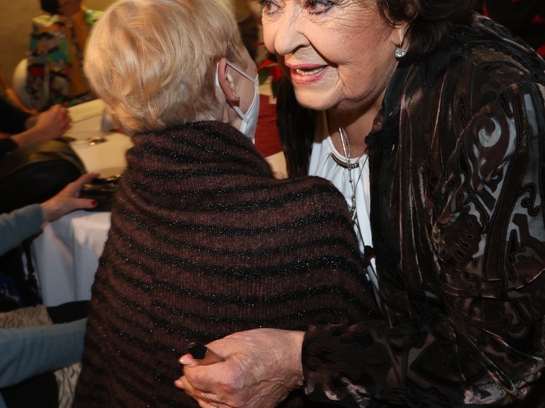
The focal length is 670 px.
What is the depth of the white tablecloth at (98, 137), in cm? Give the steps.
Edges: (75, 105), (118, 174)
Real span ≈ 35.5 cm
Span in the image = √((118 - 75)² + (174 - 105)²) = 81 px
Depth = focal length × real span / span in the image = 670 × 35.5 / 81 = 293.6 cm
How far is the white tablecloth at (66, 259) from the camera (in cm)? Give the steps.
Edges: (72, 212), (72, 302)
Real span ≈ 31.5 cm
Span in the image = 302 - 212 = 90 px
Depth = focal length × real span / span in the image = 670 × 31.5 / 90 = 234.5 cm
